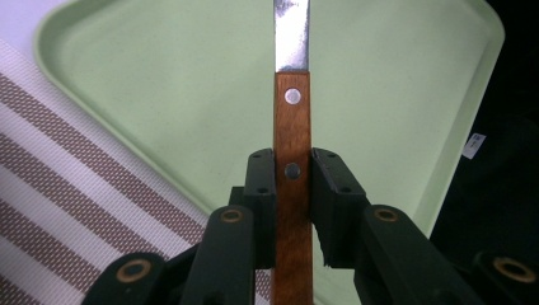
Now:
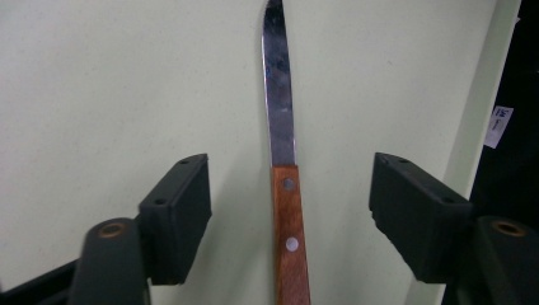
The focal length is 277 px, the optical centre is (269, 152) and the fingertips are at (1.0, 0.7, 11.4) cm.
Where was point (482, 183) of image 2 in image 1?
[461, 181]
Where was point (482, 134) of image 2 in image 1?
[461, 145]
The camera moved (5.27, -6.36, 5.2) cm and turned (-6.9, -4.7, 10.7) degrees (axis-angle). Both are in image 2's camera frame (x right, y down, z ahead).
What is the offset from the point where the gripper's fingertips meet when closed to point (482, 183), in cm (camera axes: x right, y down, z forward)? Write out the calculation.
Same point in image 1: (461, 181)
Lens distortion: small
Without the rotation = (461, 181) rotated by (6.9, 4.7, -10.7) degrees = (496, 108)
Disparity in y = 108 - 183 = -75 px
Pixels from centre = 108 - 152 = -44 px
Depth = (focal length × move down - pixels from centre × move ahead) / disparity = (277 × (-6.36) - (-44) × 5.2) / (-75) = (-1761.72 - (-228.8)) / (-75) = -1532.92 / (-75) = 20.4 cm
Right of the camera ≈ 15.9 cm
Down from the camera ≈ 2.3 cm
From the fingertips = (right, down, depth) - fingertips = (15.9, 2.3, 20.4) - (1.0, 0.7, 11.4) = (14.9, 1.6, 9.0) cm
If I closed now, would that point be between the fingertips? no
